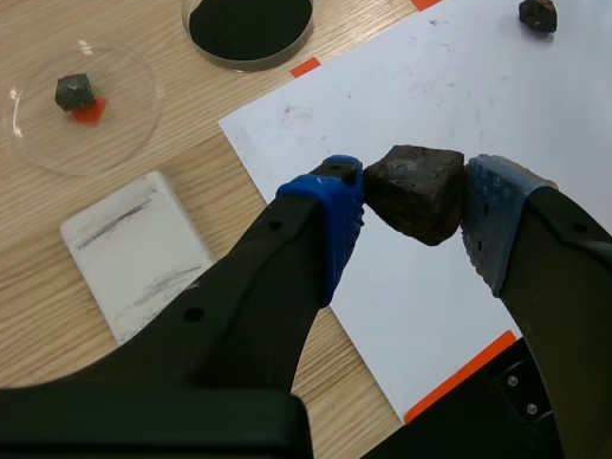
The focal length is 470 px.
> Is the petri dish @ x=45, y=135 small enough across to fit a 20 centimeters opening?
yes
